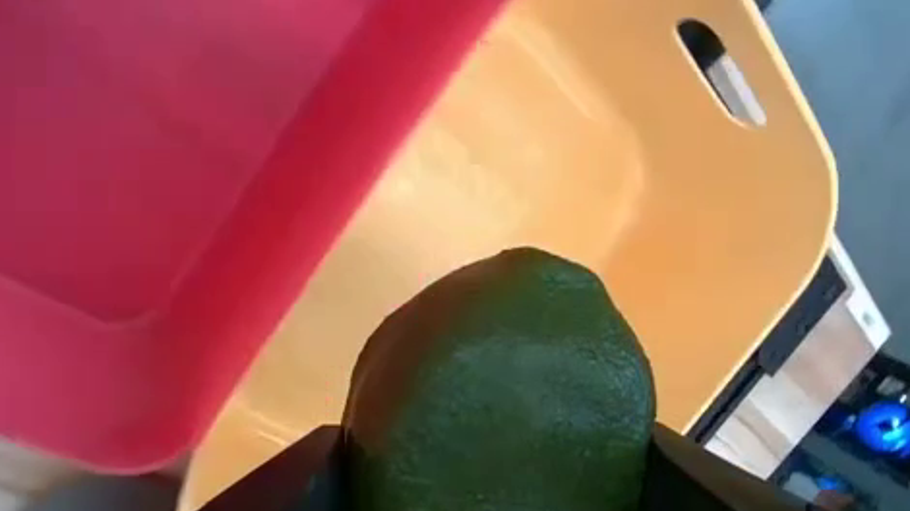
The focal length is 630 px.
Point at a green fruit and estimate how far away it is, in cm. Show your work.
Pixel: (498, 422)
Endpoints: (344, 435), (640, 487)
Size in pixels = √((640 - 344)² + (487 - 435)²) = 301 px
Actual size ≈ 4.6 cm
Depth = focal length · actual size / size in pixels = 630 · 4.6 / 301 = 9.6 cm
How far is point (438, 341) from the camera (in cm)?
9.2
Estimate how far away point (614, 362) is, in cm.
9.2
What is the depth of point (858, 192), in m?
1.529
